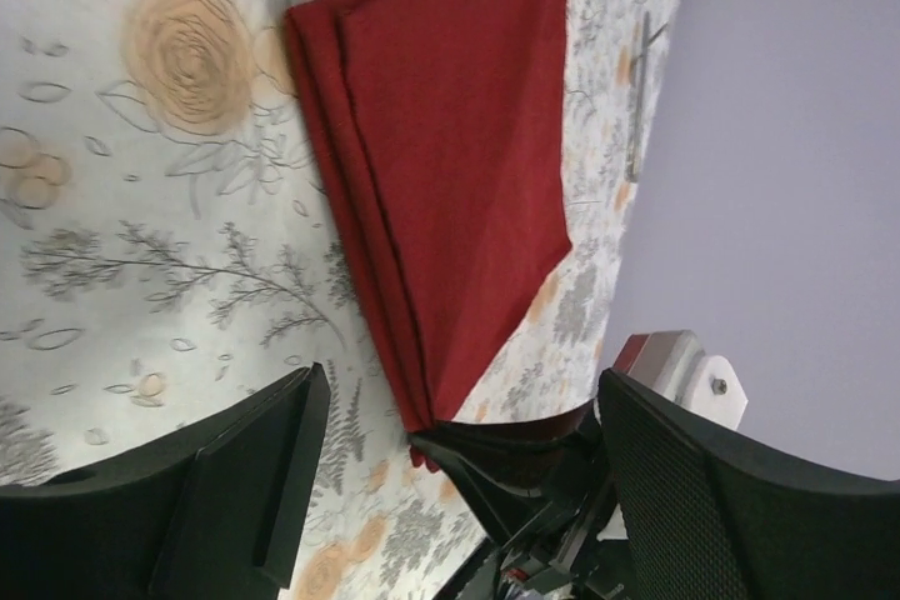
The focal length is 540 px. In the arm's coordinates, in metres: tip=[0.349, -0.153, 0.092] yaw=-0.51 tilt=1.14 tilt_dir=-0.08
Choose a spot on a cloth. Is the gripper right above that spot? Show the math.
Cloth: pixel (429, 78)
Spot straight below the gripper: (243, 310)
Gap right in the picture ≈ 0.107 m
Gap up in the picture ≈ 0.065 m
Picture right, in the arm's axes = (cos(yaw), sin(yaw)) = (cos(-0.51), sin(-0.51)) = (0.873, -0.488)
Picture up, in the arm's axes = (-sin(yaw), cos(yaw)) = (0.488, 0.873)
Move = gap right · picture right + gap up · picture up = 0.107 · (0.873, -0.488) + 0.065 · (0.488, 0.873) = (0.125, 0.005) m
Target = tip + move = (0.349, -0.153) + (0.125, 0.005) = (0.474, -0.148) m
Length of the move = √(0.125² + 0.005²) = 0.125 m
Lined up (within 0.02 m)? 0.125 ≥ 0.02, so no
